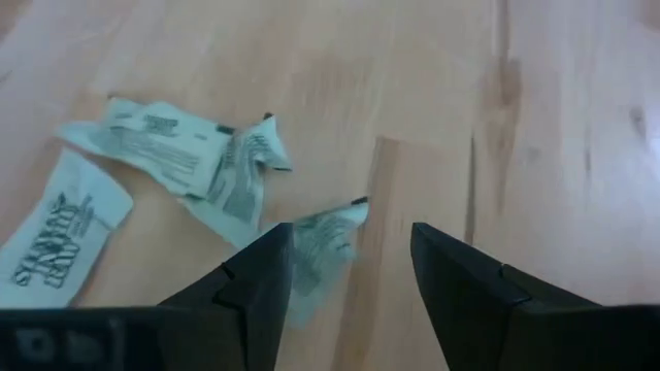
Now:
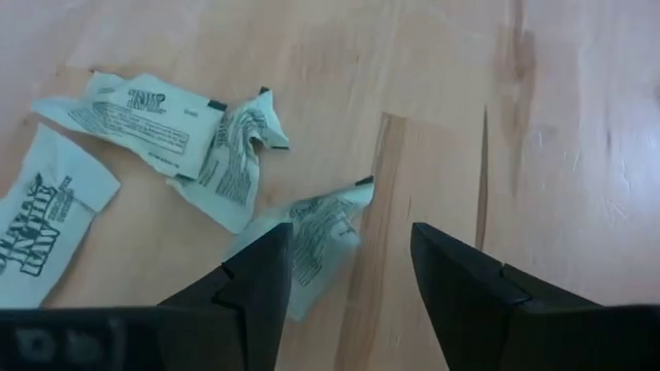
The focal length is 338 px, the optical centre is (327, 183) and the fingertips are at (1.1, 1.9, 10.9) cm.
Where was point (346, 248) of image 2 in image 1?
[342, 262]
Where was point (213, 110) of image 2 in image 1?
[222, 134]
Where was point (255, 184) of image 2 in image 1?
[259, 203]
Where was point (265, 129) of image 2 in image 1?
[269, 152]
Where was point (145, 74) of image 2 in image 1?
[160, 102]
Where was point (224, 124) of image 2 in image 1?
[231, 147]
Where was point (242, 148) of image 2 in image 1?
[248, 170]
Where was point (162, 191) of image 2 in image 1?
[173, 209]
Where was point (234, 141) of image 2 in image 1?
[240, 163]
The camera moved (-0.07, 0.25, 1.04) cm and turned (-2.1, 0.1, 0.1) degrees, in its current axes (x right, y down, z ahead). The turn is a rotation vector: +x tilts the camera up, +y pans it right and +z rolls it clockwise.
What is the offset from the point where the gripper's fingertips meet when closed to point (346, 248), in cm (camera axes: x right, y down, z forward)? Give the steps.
Match in image 1: (342, 262)
Lens distortion: small
Without the rotation = (342, 262) rotated by (2.1, -0.1, -0.1) degrees = (341, 249)
Parallax in x = 341 − 346 = -5 px, too small to triangulate
Depth by eye ≈ 11.5 cm
Right of the camera = (x − centre x) × depth / focal length = (346 − 327) × 11.5 / 338 = 0.6 cm
Down from the camera = (y − centre y) × depth / focal length = (248 − 183) × 11.5 / 338 = 2.2 cm
From the fingertips = (right, down, depth) − fingertips = (0.6, 2.2, 11.5) − (1.1, 1.9, 10.9) = (-0.5, 0.3, 0.6) cm
Would closing now pinch that exact spot? yes
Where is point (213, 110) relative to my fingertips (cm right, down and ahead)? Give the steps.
Match in image 1: (222, 134)
Lens distortion: small
Without the rotation = (222, 134) rotated by (2.1, -0.1, -0.1) degrees = (221, 121)
Parallax in y = 121 − 110 = 11 px
Pixels from centre = 121 − 183 = -62 px
Depth = (focal length × move down − pixels from centre × move ahead) / parallax = (338 × 0.25 − (-62) × 1.04) / 11 = (84.5 − (-64.48)) / 11 = 148.98 / 11 = 13.5 cm
Right of the camera = (x − centre x) × depth / focal length = (213 − 327) × 13.5 / 338 = -4.6 cm
Down from the camera = (y − centre y) × depth / focal length = (110 − 183) × 13.5 / 338 = -2.9 cm
From the fingertips = (right, down, depth) − fingertips = (-4.6, -2.9, 13.5) − (1.1, 1.9, 10.9) = (-5.7, -4.8, 2.6) cm
Would closing now pinch that exact spot? no
